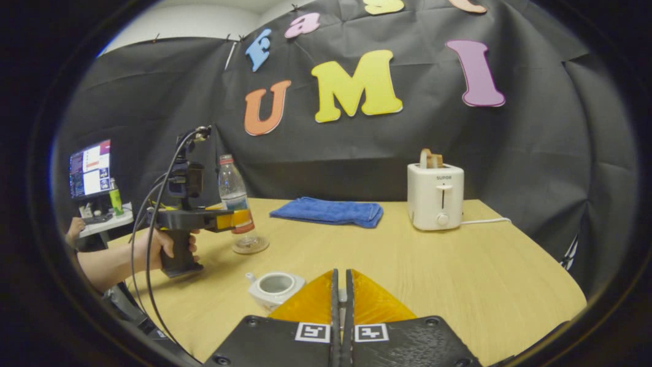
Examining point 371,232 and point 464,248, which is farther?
point 371,232

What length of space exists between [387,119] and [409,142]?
117 mm

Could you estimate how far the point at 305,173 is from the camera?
810 millimetres

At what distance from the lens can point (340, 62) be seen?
0.674 meters

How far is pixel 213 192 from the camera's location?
1.118 m

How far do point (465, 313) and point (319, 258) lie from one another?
278 millimetres

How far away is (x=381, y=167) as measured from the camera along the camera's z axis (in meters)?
0.655

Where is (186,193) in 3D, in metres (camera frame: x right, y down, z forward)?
(-0.230, 0.017, 0.261)

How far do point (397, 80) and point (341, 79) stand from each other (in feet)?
0.761

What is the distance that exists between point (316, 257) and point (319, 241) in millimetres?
73

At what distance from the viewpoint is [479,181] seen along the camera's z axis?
51.1 centimetres

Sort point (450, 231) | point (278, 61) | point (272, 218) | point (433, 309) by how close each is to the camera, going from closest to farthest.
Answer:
point (433, 309)
point (450, 231)
point (272, 218)
point (278, 61)

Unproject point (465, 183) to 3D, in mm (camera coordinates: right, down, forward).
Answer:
(468, -2, 539)

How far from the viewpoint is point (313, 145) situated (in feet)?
2.556

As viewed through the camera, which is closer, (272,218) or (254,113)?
(272,218)

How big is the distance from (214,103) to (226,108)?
0.178m

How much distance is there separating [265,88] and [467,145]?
1.004m

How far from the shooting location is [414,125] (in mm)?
566

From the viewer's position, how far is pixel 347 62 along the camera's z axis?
658 millimetres

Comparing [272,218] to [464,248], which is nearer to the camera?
[464,248]

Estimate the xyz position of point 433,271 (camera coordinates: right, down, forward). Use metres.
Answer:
(0.171, 0.163, 0.251)

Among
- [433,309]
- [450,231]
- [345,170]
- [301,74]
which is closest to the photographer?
[433,309]

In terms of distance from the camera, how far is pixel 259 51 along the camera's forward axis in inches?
37.80
